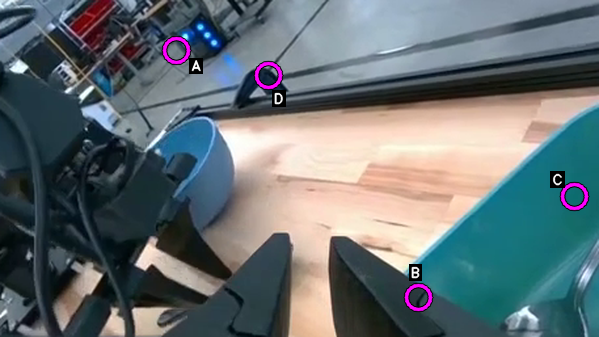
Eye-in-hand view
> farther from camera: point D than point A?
No
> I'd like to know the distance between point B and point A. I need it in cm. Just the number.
578.0
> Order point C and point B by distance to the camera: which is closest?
point B
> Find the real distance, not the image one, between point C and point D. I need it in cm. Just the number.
48.8
